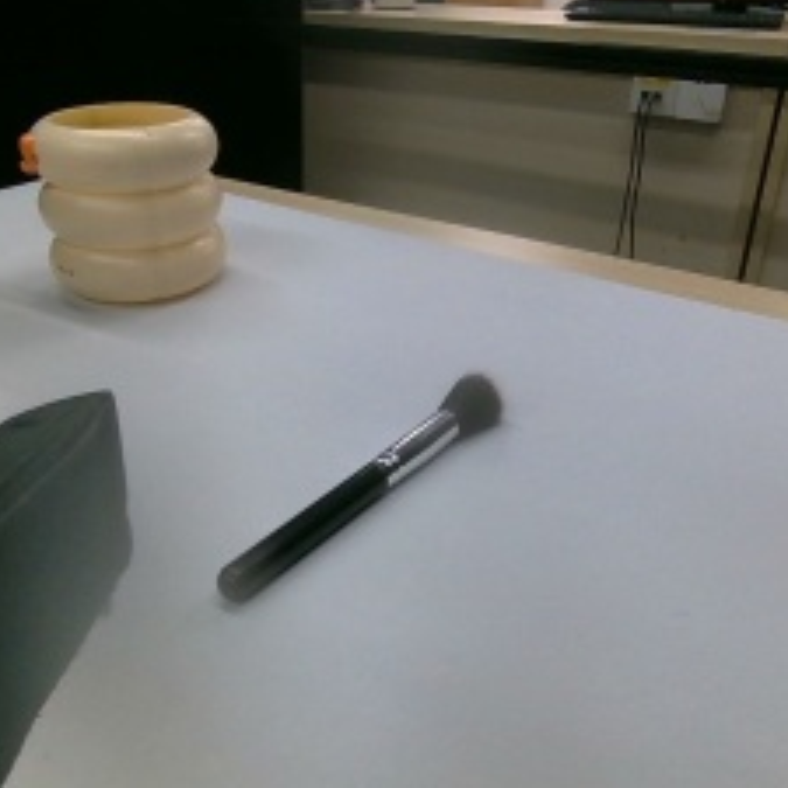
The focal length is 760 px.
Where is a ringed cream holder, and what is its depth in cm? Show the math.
Pixel: (124, 204)
Opposite edges: (41, 212), (219, 192)
Apparent size = √((219 - 41)² + (212 - 192)²) = 179 px
Physical size ≈ 9.6 cm
Distance from the camera = focal length · physical size / apparent size = 760 · 9.6 / 179 = 40.8 cm
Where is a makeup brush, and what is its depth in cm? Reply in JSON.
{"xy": [362, 481], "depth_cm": 27.9}
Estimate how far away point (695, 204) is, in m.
1.502
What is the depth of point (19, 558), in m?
0.067
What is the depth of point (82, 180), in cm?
39.9
